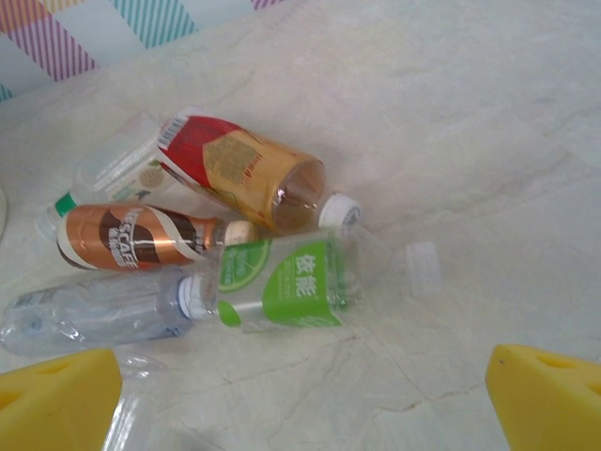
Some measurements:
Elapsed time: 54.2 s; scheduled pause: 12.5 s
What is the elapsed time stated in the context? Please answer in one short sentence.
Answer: The elapsed time is 54.2 s.
For this image, determine the depth of the green-label bottle at pixel 290,281. (Unit: cm) Number only.
Answer: 22.2
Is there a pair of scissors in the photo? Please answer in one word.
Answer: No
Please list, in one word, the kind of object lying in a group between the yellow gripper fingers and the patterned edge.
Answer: Bottles
Give me the direct distance from the spot at pixel 116,114 to the green-label bottle at pixel 290,281. (Unit: cm) Number only.
Answer: 38.4
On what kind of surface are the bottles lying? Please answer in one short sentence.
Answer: The bottles are lying on a pale, marble-patterned surface.
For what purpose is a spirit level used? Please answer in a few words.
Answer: Checking whether a surface is level
